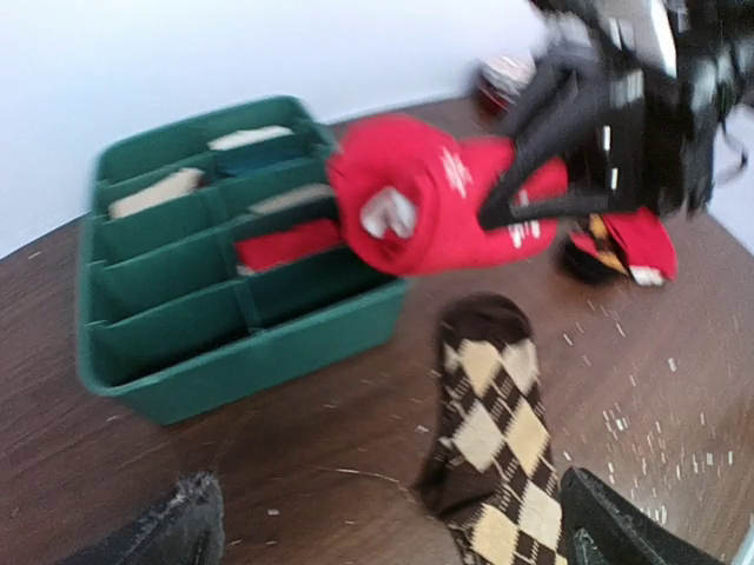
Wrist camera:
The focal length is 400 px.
Prompt: Given the red sock @ (445,177) and the brown argyle sock @ (488,482), which one is farther from the end-effector's fingertips? Return JSON.
Response: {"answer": "brown argyle sock"}

Prompt: The green divided tray @ (184,336) right or left of gripper? Return JSON.
Response: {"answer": "left"}

Prompt: Does 8.2 centimetres of forward motion overshoot the green divided tray @ (184,336), in terms of where the gripper's fingertips end up? Return JSON.
Response: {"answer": false}

